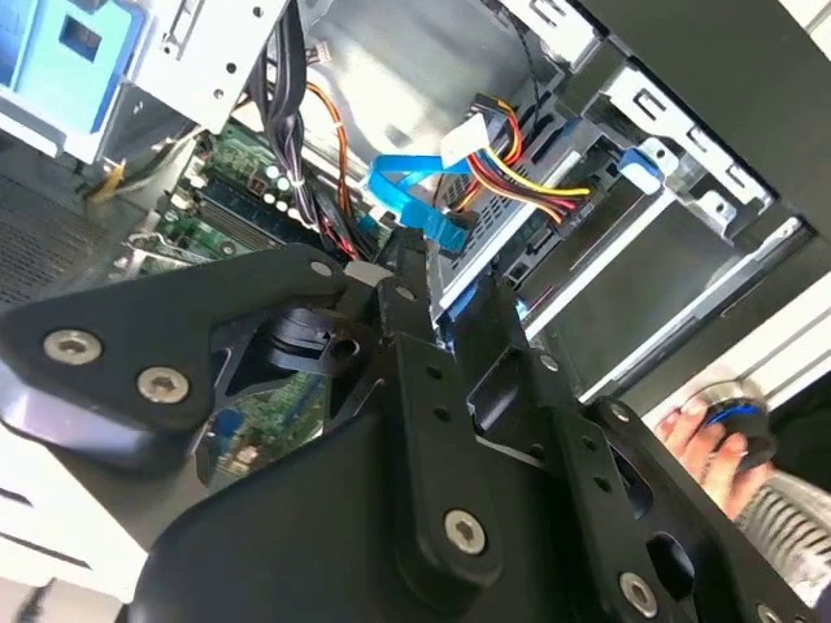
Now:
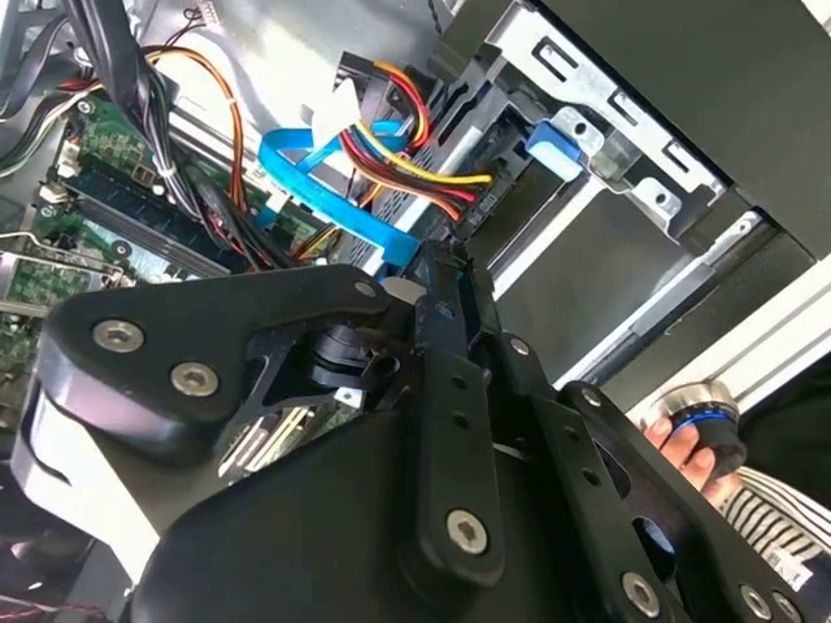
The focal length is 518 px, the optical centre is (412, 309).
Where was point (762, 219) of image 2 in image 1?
[802, 225]
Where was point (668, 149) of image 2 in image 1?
[729, 170]
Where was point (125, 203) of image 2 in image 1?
[243, 209]
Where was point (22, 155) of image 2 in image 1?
[156, 168]
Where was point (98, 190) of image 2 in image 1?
[222, 197]
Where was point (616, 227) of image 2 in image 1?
[670, 234]
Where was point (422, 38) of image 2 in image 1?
[499, 72]
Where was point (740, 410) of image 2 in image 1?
[770, 407]
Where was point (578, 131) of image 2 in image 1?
[658, 156]
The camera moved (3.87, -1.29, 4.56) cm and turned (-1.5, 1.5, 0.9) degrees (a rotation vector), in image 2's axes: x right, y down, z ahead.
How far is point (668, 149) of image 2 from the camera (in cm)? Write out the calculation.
Same point in image 1: (729, 170)
Lens distortion: small
With the camera's turn undone = (729, 170) rotated by (1.5, -1.5, -0.9) degrees = (711, 153)
Disparity in x = 711 - 668 = 43 px
Pixels from centre = 711 - 412 = 299 px
Depth = (focal length · move right - pixels from centre · move ahead) / disparity = (518 · 3.87 - 299 · 4.56) / 43 = (2004.66 - 1363.44) / 43 = 641.22 / 43 = 14.9 cm
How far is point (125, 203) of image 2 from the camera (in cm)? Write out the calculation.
Same point in image 1: (243, 209)
Lens distortion: small
With the camera's turn undone = (243, 209) rotated by (1.5, -1.5, -0.9) degrees = (225, 197)
Disparity in x = 225 - 125 = 100 px
Pixels from centre = 225 - 412 = -187 px
Depth = (focal length · move right - pixels from centre · move ahead) / disparity = (518 · 3.87 - (-187) · 4.56) / 100 = (2004.66 - (-852.72)) / 100 = 2857.38 / 100 = 28.6 cm
